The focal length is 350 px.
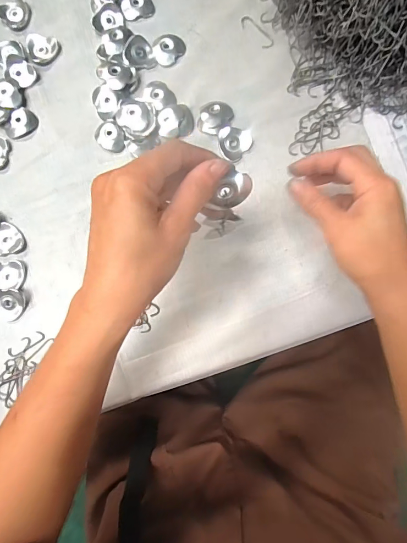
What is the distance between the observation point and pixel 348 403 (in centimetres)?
42.9

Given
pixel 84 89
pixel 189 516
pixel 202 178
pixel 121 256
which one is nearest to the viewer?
pixel 121 256

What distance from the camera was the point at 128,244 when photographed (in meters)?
0.20

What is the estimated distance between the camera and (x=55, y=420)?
0.720ft

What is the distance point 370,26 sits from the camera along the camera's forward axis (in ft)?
1.15

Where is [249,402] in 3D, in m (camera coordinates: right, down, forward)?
(0.063, 0.178, 0.479)

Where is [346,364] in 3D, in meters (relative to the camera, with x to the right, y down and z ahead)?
(0.181, 0.117, 0.442)

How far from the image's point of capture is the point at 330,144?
1.271ft

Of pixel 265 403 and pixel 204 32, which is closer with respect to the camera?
pixel 204 32

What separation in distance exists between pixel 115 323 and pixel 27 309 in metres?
0.21

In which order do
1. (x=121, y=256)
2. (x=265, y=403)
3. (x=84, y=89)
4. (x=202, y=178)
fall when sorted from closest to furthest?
(x=121, y=256) < (x=202, y=178) < (x=84, y=89) < (x=265, y=403)

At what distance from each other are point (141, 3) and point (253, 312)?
0.38m

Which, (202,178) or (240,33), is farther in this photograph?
(240,33)

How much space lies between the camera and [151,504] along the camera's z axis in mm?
382

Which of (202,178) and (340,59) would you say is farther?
(340,59)

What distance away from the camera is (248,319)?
360 mm

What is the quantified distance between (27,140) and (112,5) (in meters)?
0.18

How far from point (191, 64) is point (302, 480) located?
1.622 feet

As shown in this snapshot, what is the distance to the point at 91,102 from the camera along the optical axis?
1.303ft

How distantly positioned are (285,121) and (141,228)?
0.27 m

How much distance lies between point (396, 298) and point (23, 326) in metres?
0.35

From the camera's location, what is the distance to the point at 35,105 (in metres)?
0.40

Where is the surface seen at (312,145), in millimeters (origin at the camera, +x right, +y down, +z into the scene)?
(119, -138, 386)
